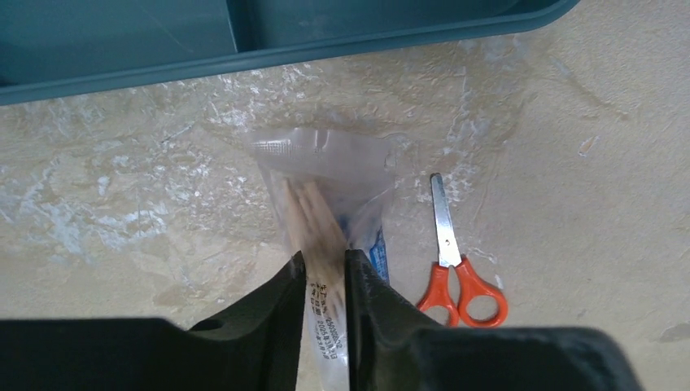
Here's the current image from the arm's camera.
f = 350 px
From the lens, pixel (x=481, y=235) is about 160 mm away.
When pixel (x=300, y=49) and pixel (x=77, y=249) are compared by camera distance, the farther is pixel (x=77, y=249).
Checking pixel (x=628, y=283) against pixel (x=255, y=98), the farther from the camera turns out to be pixel (x=628, y=283).
